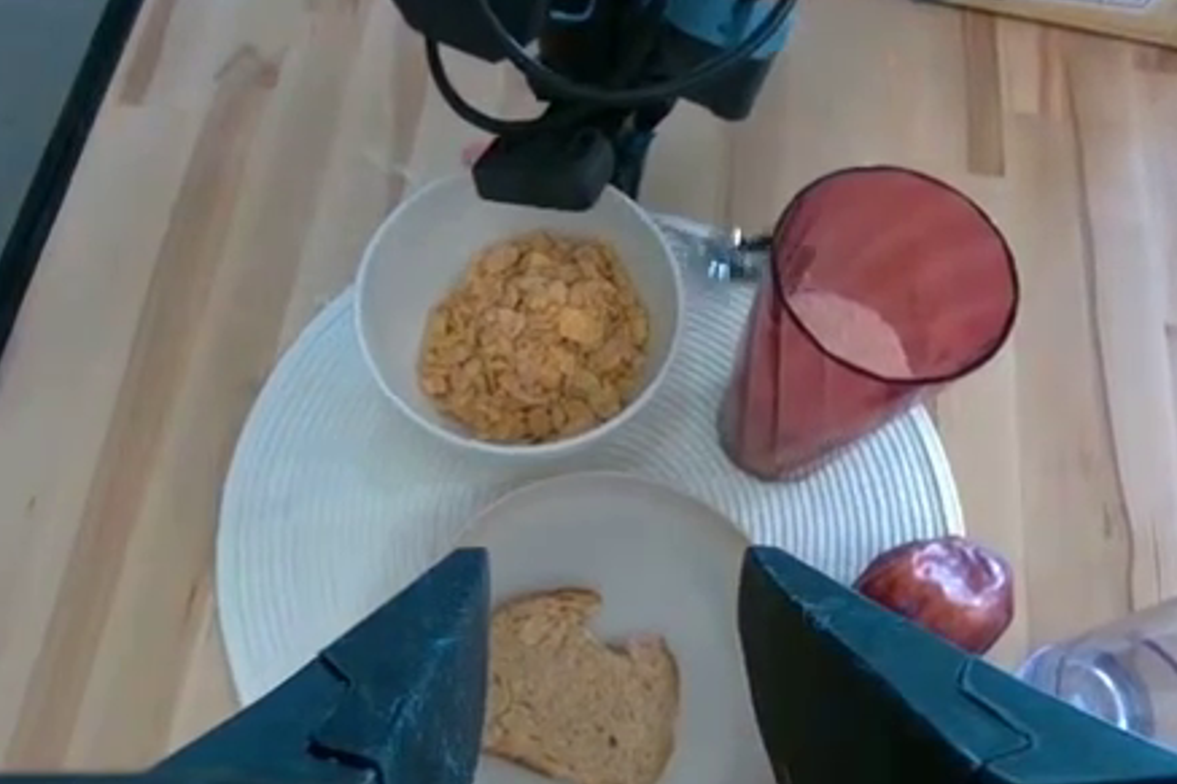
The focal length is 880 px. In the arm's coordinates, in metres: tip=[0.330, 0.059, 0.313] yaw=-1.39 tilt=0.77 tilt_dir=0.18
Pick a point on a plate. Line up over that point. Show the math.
Plate: at (626, 591)
Going straight down, the gripper lands at: (582, 769)
Offset right in the image: about 0.022 m
Offset up in the image: about 0.081 m
Image right, in the arm's axes = (cos(yaw), sin(yaw)) = (cos(-1.39), sin(-1.39)) = (0.180, -0.984)
Image up, in the arm's axes = (-sin(yaw), cos(yaw)) = (0.984, 0.180)
Move = offset right * image right + offset up * image up = 0.022 * (0.180, -0.984) + 0.081 * (0.984, 0.180) = (0.084, -0.007) m
Target = tip + move = (0.330, 0.059) + (0.084, -0.007) = (0.414, 0.052) m
Distance to move = sqrt(0.084^2 + (-0.007)^2) = 0.084 m
Lined up before moving (within 0.02 m)? 0.084 >= 0.02, so no
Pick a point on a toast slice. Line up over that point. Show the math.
Toast slice: at (564, 691)
Going straight down, the gripper lands at: (582, 769)
Offset right in the image: about -0.008 m
Offset up in the image: about 0.034 m
Image right, in the arm's axes = (cos(yaw), sin(yaw)) = (cos(-1.39), sin(-1.39)) = (0.180, -0.984)
Image up, in the arm's axes = (-sin(yaw), cos(yaw)) = (0.984, 0.180)
Move = offset right * image right + offset up * image up = -0.008 * (0.180, -0.984) + 0.034 * (0.984, 0.180) = (0.032, 0.014) m
Target = tip + move = (0.330, 0.059) + (0.032, 0.014) = (0.362, 0.073) m
Distance to move = sqrt(0.032^2 + 0.014^2) = 0.035 m
Lined up before moving (within 0.02 m)? 0.035 >= 0.02, so no
